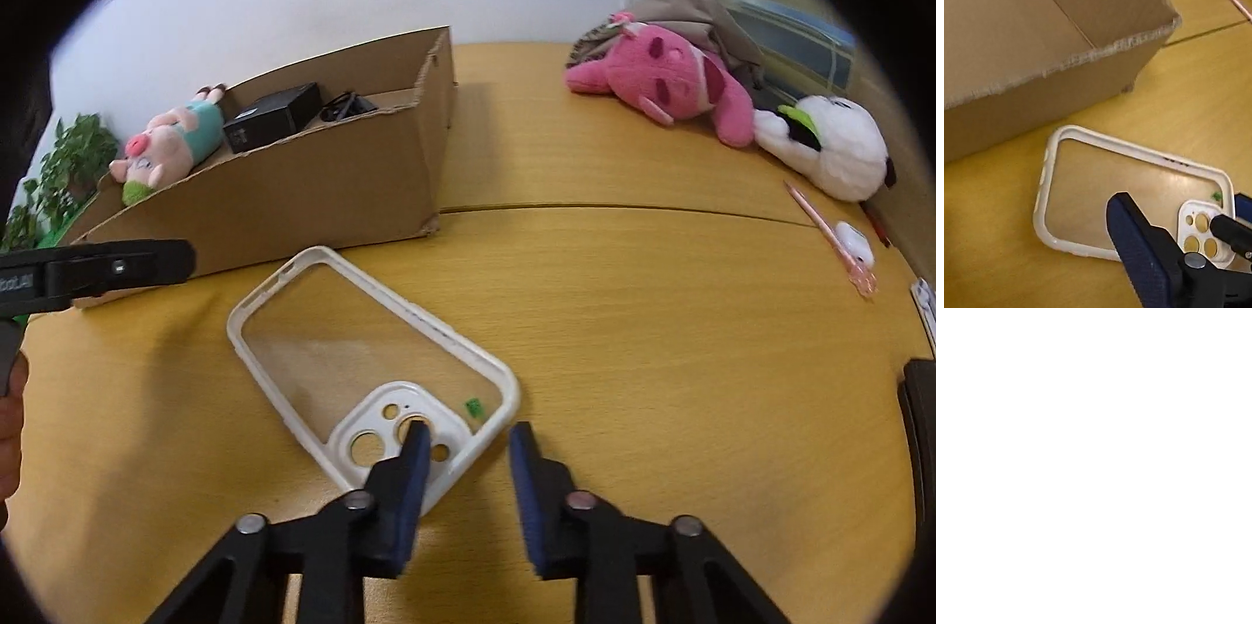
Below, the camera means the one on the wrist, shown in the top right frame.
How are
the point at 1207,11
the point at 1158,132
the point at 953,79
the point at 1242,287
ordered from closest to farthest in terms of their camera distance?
the point at 1242,287 < the point at 953,79 < the point at 1158,132 < the point at 1207,11

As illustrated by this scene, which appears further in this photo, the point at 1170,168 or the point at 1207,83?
the point at 1207,83

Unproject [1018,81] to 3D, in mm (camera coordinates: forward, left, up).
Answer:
(103, 27, 25)

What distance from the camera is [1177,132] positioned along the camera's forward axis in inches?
9.46

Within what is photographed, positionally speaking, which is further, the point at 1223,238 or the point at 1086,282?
the point at 1223,238

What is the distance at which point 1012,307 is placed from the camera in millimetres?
143

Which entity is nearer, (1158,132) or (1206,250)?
(1206,250)

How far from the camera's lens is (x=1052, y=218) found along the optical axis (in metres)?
0.171

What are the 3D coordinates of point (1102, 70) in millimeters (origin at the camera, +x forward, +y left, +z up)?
(146, -3, 39)

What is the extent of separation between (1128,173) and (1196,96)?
11.5 centimetres

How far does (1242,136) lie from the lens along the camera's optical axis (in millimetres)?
277

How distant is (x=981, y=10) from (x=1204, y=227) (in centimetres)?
23.2

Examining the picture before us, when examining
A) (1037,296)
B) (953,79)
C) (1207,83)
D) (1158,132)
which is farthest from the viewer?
(1207,83)

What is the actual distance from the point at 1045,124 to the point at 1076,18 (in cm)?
10.2

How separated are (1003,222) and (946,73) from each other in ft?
0.328

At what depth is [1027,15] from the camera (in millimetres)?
225

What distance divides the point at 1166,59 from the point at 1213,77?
0.196 feet

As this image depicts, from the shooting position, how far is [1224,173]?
23.5 cm

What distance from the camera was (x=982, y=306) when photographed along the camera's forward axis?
0.137 metres

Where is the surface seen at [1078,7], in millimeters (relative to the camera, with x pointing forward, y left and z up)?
(227, 10, 114)

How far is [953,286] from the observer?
134mm

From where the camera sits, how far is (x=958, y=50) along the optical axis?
0.184m

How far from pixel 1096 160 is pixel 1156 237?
0.108 meters
